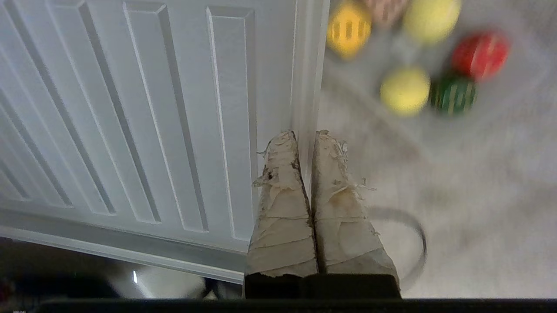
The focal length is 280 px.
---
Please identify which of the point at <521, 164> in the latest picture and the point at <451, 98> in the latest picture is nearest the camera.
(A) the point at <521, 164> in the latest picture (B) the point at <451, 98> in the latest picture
B
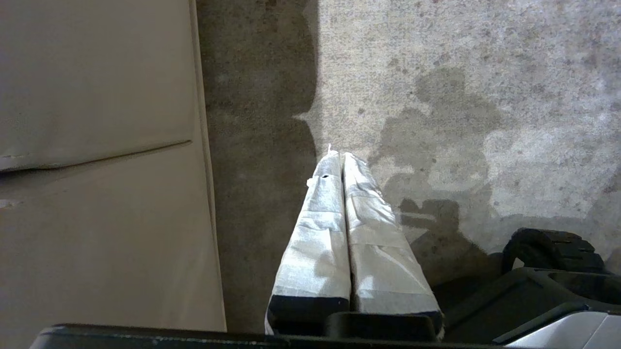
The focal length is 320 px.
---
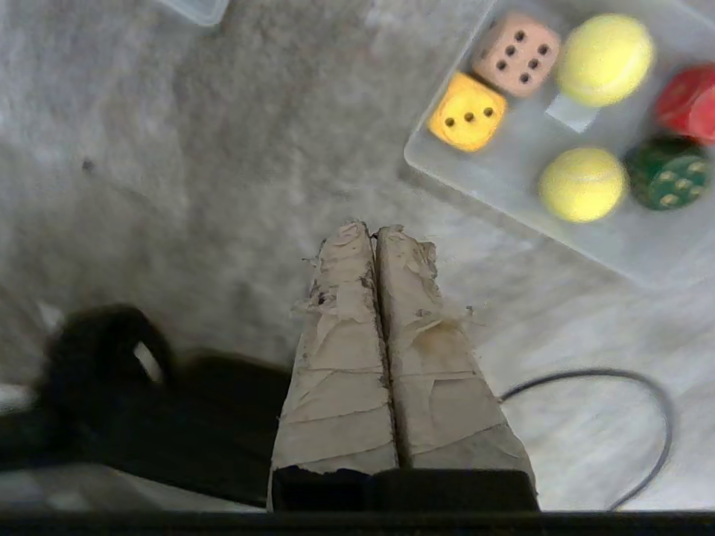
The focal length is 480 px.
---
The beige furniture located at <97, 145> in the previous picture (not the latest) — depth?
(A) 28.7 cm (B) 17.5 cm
B
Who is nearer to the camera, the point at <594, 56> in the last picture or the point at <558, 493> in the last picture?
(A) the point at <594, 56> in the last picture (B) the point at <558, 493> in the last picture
A
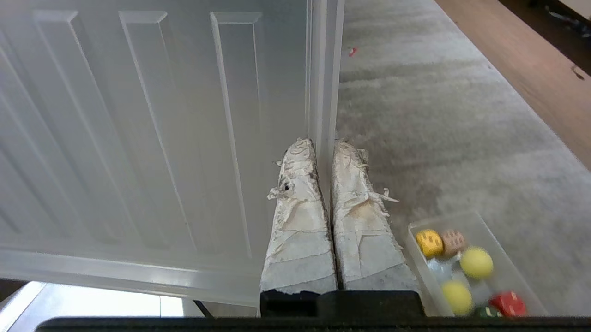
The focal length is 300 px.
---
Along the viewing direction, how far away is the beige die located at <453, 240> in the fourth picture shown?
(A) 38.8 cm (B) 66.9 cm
B
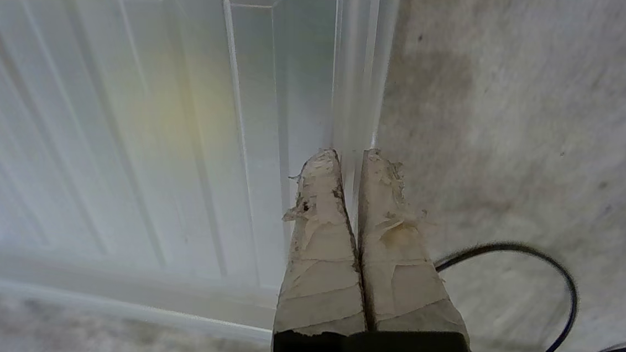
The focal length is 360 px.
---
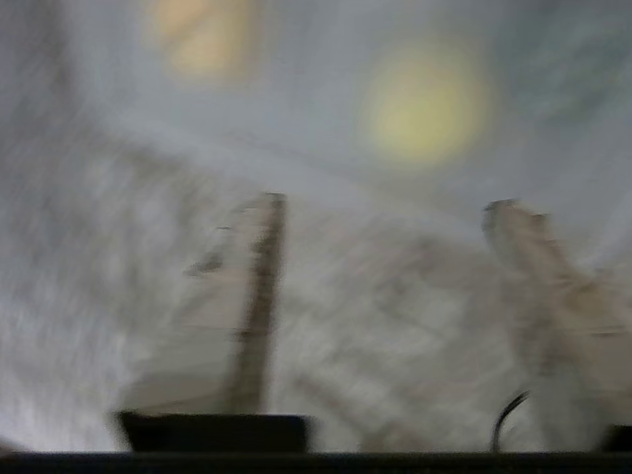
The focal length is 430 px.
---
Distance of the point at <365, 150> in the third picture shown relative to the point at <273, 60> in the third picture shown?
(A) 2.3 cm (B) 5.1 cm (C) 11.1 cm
C
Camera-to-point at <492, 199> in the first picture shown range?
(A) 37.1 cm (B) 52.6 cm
B
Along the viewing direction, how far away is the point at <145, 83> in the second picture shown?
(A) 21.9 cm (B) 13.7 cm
A
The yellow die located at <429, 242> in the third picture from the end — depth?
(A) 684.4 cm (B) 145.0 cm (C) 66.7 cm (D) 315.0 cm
C
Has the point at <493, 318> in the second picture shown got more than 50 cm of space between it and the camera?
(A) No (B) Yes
A
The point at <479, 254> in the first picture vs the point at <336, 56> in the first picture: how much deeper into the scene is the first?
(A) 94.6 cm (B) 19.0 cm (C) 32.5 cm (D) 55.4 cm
B
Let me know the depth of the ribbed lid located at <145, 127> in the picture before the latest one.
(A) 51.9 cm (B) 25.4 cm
B
